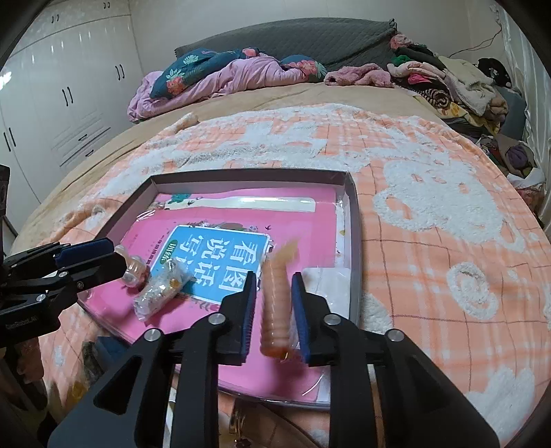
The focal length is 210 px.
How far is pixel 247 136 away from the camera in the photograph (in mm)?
457

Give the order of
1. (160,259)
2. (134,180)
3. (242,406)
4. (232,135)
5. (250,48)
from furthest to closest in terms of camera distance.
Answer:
(250,48) → (232,135) → (134,180) → (160,259) → (242,406)

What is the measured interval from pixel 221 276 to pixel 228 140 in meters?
0.369

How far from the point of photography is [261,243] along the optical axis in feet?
0.696

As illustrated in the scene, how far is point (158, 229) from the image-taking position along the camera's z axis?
0.252 metres

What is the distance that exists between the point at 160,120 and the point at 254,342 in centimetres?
128.9

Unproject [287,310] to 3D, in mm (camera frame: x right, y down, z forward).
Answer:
(8, 49, 116)

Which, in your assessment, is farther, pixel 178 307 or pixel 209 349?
pixel 178 307

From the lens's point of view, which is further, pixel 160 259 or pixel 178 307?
pixel 160 259

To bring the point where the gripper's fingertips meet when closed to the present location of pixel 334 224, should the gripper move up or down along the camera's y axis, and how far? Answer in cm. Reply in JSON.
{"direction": "up", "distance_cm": 3.9}

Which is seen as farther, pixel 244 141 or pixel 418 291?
pixel 244 141

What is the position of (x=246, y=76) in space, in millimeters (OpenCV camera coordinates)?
(-171, -953, 1091)

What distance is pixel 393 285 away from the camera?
15.5 cm

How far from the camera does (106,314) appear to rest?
0.548 feet

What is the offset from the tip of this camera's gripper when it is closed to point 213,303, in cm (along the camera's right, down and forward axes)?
(-5.4, 3.1, 4.2)

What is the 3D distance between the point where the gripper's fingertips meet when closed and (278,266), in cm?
1.3

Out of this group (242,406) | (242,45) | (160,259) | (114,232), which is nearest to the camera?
(242,406)

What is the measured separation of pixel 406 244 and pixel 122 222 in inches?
14.32

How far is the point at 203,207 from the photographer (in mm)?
271

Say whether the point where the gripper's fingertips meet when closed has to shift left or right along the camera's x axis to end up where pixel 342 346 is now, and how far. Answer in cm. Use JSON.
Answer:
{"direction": "right", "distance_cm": 2.3}

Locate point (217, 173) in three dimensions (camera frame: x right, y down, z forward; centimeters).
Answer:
(-7.7, -7.3, 27.6)

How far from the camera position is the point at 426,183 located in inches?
9.95

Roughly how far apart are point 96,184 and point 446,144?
957mm

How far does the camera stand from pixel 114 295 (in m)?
0.185

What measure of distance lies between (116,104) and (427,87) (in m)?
3.006

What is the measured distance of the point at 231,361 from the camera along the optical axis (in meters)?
0.064

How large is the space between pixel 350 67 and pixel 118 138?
1.585 metres
